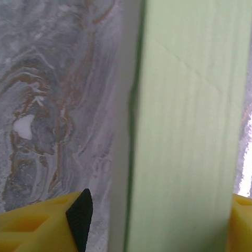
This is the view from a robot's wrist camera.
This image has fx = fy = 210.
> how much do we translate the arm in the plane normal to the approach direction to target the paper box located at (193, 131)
Right by 1.3 cm, up by 4.3 cm
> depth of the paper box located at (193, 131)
About 6.3 cm
